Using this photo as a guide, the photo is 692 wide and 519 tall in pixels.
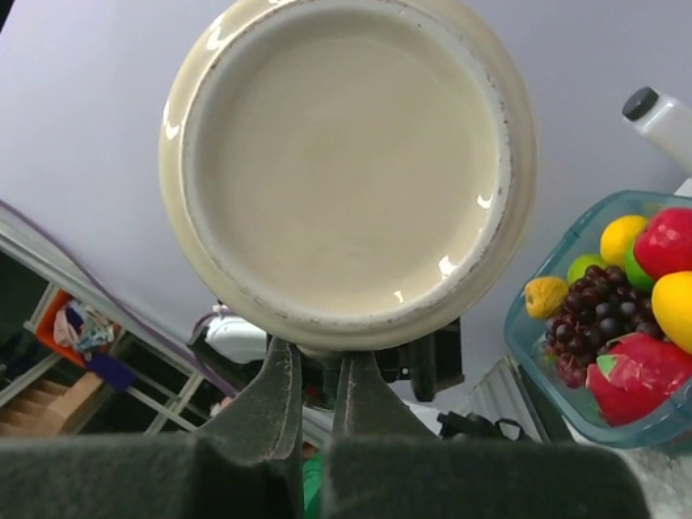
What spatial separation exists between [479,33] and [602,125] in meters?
0.71

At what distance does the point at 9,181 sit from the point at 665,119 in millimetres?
905

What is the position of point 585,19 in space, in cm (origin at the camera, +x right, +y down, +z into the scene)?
(31.6, -31.8, 68.1)

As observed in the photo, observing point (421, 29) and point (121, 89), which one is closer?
point (421, 29)

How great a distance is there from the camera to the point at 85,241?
0.83 meters

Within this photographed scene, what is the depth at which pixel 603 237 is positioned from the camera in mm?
643

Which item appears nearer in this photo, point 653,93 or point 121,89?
point 653,93

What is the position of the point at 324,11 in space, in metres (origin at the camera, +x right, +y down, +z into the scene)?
(-0.004, -0.050, 0.106)

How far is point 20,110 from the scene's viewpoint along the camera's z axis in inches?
30.68

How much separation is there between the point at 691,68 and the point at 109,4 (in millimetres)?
802

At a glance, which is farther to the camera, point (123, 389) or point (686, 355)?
point (123, 389)

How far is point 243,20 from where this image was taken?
10.7 centimetres

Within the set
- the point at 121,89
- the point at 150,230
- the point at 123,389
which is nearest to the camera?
the point at 121,89

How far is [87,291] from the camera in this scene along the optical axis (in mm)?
826

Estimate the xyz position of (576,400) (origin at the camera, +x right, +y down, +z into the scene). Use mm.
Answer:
(237, 145, 521)

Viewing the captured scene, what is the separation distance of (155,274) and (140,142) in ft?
0.69

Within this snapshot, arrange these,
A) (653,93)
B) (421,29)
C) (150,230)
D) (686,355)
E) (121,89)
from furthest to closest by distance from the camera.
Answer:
1. (150,230)
2. (121,89)
3. (653,93)
4. (686,355)
5. (421,29)

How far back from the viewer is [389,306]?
114 mm

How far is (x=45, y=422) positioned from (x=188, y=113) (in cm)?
278.7

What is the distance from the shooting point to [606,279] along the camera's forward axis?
0.58 m

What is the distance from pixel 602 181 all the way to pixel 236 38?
748 millimetres

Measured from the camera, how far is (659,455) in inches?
18.64

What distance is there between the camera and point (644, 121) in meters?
0.54
